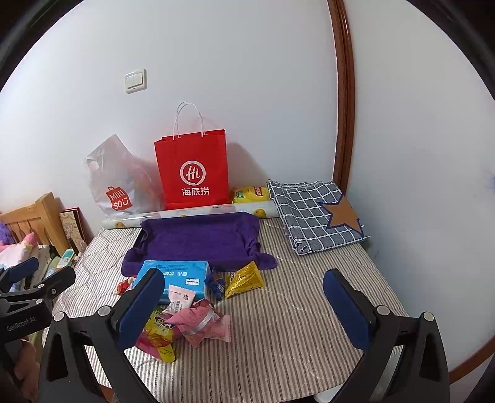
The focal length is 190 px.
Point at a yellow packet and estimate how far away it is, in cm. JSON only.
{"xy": [248, 279], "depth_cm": 37.6}
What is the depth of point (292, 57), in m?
0.51
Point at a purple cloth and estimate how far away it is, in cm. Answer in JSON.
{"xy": [224, 241], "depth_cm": 53.1}
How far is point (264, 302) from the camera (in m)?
0.36
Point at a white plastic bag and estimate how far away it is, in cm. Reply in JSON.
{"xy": [121, 186], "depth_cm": 52.8}
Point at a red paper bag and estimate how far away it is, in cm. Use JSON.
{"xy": [191, 161], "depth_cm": 56.2}
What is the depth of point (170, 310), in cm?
30.8
